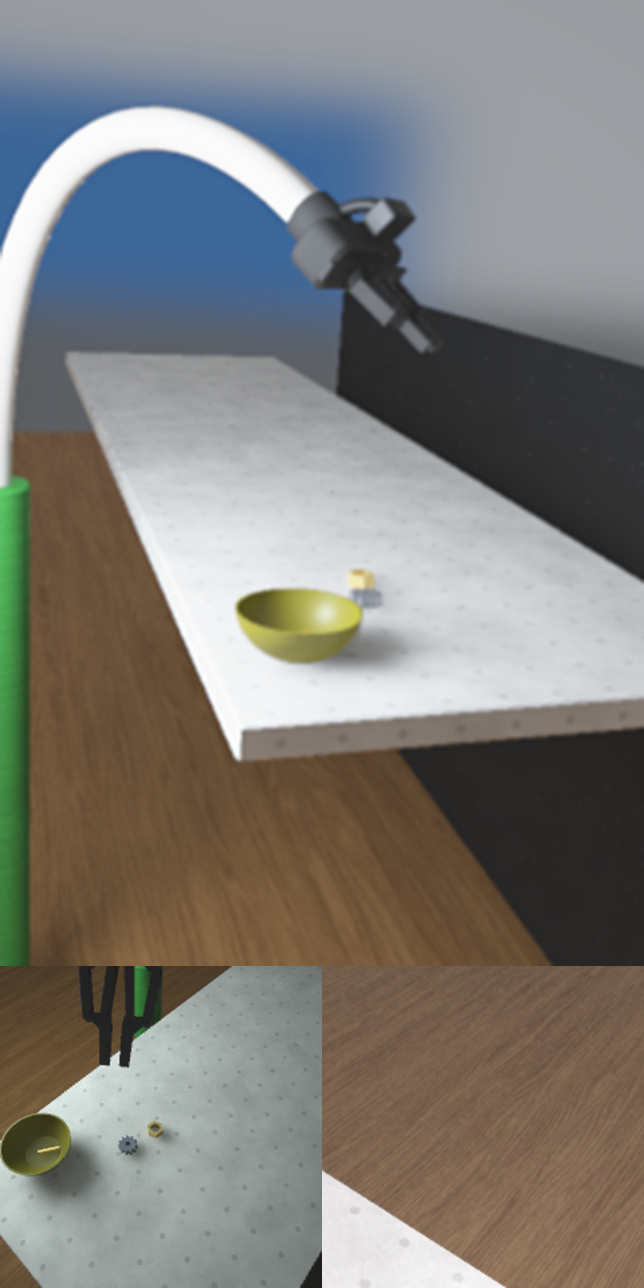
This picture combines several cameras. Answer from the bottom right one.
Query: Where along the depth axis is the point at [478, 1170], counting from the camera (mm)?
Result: 1664
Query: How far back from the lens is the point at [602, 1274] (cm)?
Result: 148.0
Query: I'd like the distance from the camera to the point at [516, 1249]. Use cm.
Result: 148.1
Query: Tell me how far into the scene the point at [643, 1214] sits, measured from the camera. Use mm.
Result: 1662
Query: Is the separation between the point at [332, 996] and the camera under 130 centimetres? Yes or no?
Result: no
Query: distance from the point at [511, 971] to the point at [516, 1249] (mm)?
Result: 1499
